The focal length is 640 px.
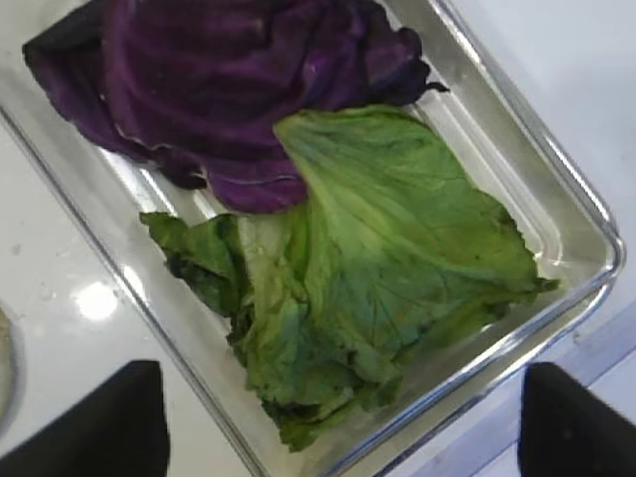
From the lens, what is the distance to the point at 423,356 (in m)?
0.23

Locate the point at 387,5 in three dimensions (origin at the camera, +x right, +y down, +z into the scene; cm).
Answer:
(2.6, -8.6, 23.6)

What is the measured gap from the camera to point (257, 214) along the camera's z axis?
0.22 metres

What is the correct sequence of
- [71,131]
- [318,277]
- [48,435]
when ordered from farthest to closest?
[71,131], [318,277], [48,435]

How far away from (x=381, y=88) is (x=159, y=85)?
0.244 feet

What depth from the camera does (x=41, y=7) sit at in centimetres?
25.1

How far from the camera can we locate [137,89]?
218 millimetres

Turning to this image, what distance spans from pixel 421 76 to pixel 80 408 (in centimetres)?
16.9

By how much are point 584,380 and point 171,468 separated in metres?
0.17

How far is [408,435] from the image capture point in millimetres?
251

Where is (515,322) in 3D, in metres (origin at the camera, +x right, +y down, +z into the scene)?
(0.076, 0.032, 0.242)

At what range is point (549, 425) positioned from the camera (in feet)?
0.34

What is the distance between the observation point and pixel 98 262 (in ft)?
0.83

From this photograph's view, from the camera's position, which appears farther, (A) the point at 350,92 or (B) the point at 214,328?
(B) the point at 214,328

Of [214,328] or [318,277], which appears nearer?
[318,277]

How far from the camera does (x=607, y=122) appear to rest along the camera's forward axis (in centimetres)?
24.8

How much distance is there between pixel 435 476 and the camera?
253 millimetres

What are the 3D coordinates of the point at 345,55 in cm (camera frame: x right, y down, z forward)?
(0.9, -6.0, 21.0)

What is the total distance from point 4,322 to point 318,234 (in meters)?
0.13

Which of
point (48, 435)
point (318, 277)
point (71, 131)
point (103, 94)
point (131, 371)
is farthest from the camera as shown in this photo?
point (71, 131)

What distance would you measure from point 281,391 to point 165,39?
4.82 inches

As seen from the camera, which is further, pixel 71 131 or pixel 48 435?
pixel 71 131

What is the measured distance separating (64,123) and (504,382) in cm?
19.9
